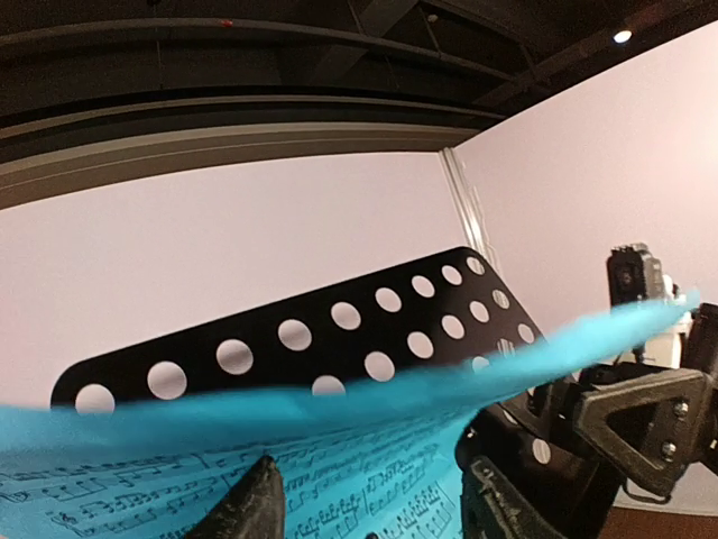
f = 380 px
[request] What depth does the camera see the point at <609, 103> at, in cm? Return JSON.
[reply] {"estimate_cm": 57.3}
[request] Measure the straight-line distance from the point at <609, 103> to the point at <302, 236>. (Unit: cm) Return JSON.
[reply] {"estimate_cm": 64.1}
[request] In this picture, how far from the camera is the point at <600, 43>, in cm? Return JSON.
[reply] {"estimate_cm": 263.2}
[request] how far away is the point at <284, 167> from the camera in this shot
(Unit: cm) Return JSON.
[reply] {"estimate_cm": 64.1}
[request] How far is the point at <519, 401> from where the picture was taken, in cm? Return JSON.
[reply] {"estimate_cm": 24.1}
